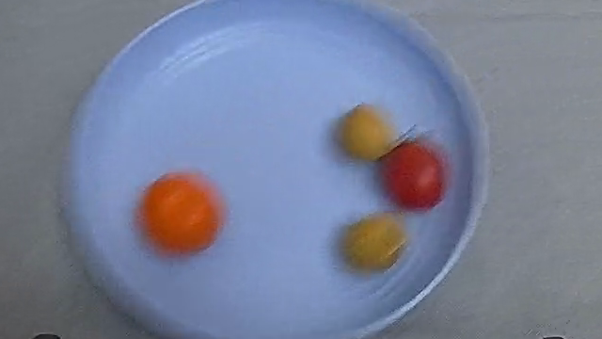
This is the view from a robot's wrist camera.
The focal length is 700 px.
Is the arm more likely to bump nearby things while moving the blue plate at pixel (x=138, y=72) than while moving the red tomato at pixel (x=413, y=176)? Yes
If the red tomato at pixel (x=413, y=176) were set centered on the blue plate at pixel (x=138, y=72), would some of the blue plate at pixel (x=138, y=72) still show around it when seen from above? Yes
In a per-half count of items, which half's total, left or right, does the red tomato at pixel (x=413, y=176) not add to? Left
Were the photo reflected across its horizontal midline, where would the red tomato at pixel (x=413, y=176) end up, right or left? Right
